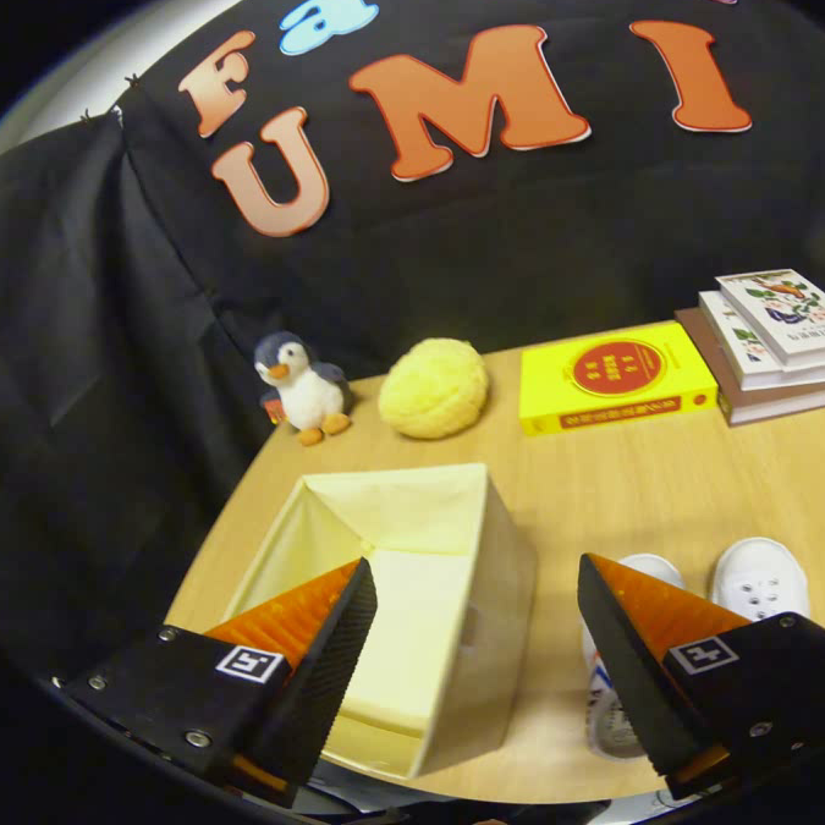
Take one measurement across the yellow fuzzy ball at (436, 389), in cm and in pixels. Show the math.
True size ≈ 15.4 cm
Edges: (384, 379), (488, 400)
Size in the image = √((488 − 384)² + (400 − 379)²) = 106 px
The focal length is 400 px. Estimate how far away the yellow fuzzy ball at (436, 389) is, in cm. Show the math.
Depth = focal length × true size ÷ size in the image = 400 × 15.4 ÷ 106 = 58.1 cm
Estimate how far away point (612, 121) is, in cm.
49.7
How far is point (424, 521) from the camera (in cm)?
35.7
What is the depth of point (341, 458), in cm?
64.3
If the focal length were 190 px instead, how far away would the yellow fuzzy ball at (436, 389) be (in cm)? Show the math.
Depth = focal length × true size ÷ size in the image = 190 × 15.4 ÷ 106 = 27.6 cm
